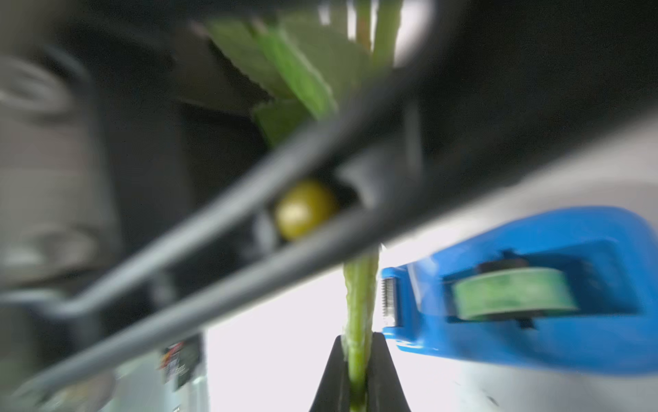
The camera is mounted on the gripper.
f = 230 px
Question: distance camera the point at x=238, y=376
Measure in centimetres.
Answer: 26.1 centimetres

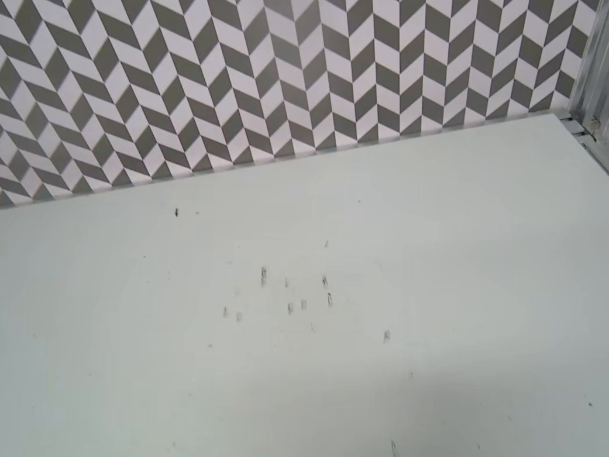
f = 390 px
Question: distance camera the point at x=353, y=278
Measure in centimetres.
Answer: 31.8 centimetres

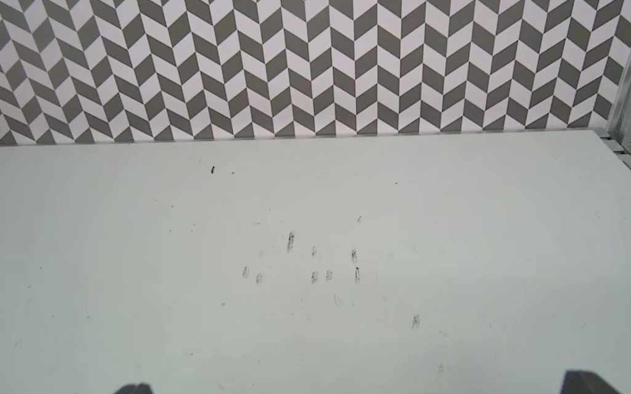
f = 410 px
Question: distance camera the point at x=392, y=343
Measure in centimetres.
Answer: 26.5 centimetres

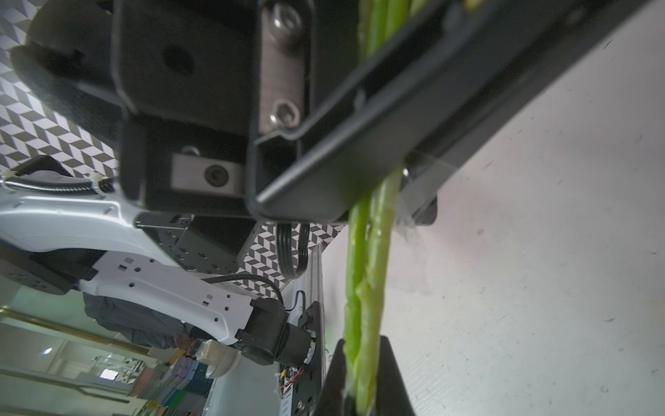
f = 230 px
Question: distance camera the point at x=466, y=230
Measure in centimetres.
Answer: 29.8 centimetres

